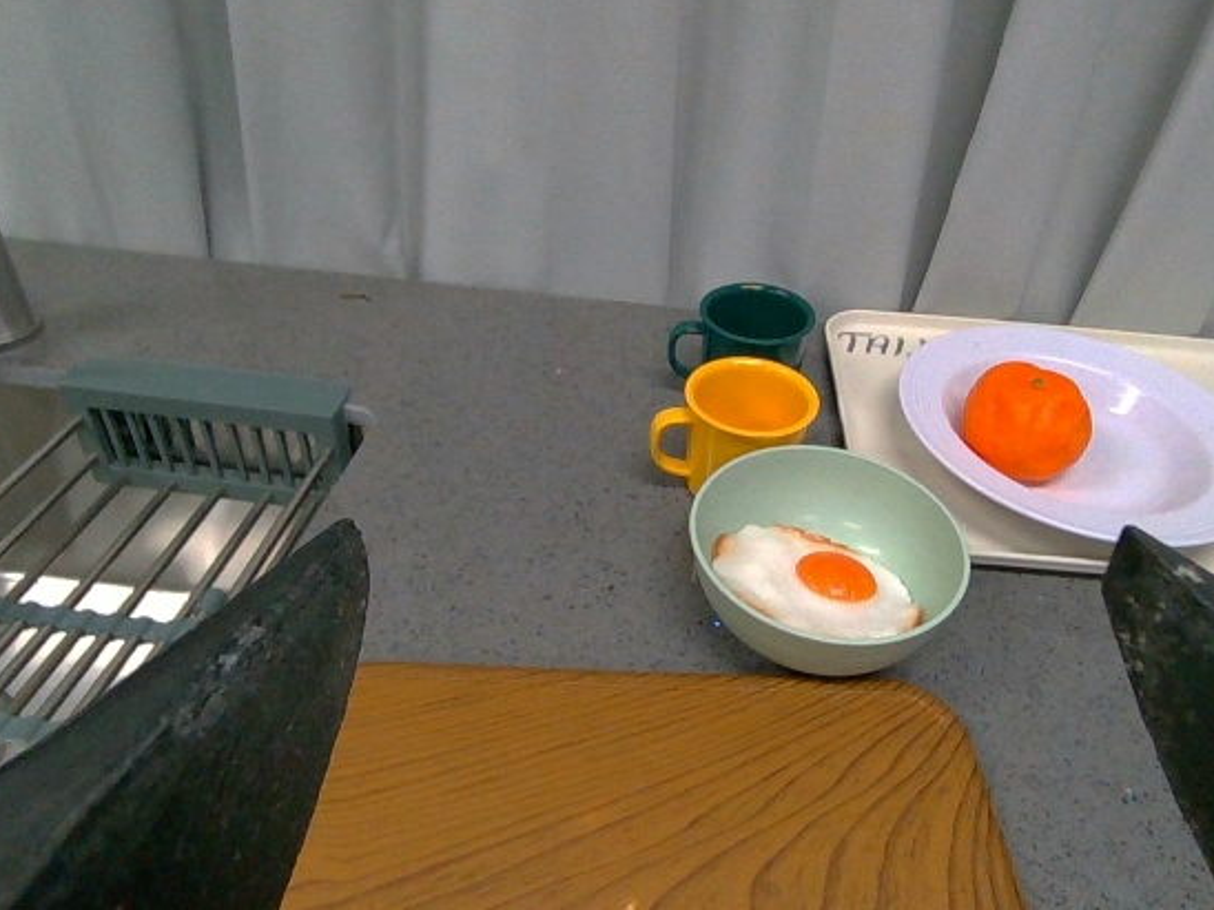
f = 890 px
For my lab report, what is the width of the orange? Roughly 7.4 centimetres.
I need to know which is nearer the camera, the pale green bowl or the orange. The pale green bowl sits closer.
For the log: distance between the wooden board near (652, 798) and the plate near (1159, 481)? Estimated: 40.4 centimetres.
